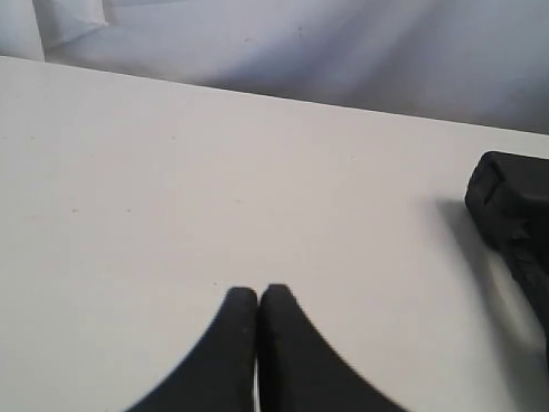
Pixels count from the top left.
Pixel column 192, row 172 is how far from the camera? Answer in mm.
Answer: The distance between the lens and pixel column 192, row 172 is 507 millimeters.
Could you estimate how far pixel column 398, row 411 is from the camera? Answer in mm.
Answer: From where the picture was taken, pixel column 398, row 411 is about 71 millimeters away.
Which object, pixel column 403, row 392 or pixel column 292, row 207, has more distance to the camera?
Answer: Measured from the camera, the farther of pixel column 403, row 392 and pixel column 292, row 207 is pixel column 292, row 207.
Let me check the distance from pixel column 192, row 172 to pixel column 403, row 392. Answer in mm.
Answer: Going straight from pixel column 192, row 172 to pixel column 403, row 392 covers 270 millimeters.
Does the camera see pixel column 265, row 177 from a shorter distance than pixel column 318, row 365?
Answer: no
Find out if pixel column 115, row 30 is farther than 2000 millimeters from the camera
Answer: no
